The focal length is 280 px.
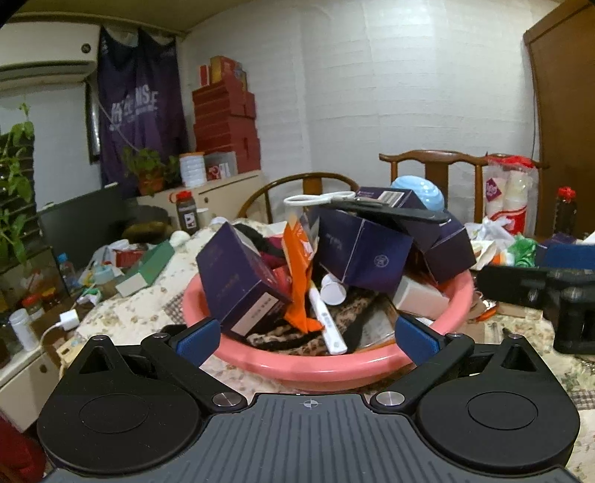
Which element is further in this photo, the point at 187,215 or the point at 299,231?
the point at 187,215

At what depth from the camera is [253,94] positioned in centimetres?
155.6

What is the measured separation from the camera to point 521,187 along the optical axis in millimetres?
521

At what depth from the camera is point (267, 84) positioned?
151.1cm

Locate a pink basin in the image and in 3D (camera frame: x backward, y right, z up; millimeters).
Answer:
[298,373], at (-195, -8, -94)

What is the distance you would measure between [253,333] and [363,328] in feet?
0.335

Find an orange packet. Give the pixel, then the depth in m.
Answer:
(298, 268), 0.287 m

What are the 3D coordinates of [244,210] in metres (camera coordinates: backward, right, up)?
(-1.412, -0.336, 0.202)

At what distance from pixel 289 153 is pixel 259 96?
1.424ft

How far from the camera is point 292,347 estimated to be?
0.223m

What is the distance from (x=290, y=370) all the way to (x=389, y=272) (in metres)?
0.124

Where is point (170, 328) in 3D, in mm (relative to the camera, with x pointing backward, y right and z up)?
(-382, -216, -123)

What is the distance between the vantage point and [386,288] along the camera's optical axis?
0.254m

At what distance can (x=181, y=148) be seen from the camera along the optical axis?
1.305m

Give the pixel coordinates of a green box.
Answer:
(149,268)

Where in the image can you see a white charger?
[69, 320]

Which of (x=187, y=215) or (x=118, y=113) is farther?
(x=118, y=113)

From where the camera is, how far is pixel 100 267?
0.477 meters

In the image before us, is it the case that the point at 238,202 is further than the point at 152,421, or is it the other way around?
the point at 238,202

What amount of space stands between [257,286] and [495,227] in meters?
0.580

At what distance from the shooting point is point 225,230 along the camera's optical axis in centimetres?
29.7
